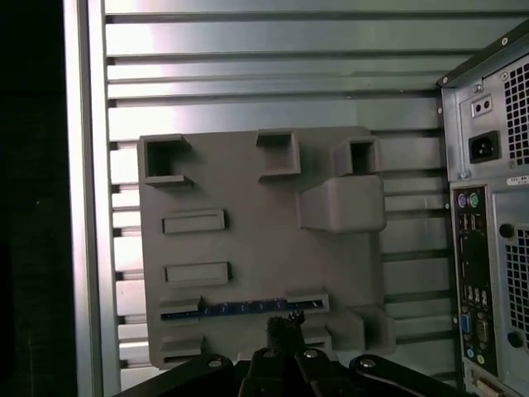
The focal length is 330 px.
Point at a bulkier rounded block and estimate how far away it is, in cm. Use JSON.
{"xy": [340, 203], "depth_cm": 16.4}
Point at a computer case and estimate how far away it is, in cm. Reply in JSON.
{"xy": [488, 206], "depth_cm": 26.1}
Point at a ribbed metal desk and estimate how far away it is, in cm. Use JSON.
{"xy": [249, 74], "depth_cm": 30.9}
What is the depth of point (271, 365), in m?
0.11
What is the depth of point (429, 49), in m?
0.32
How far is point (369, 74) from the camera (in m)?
0.32
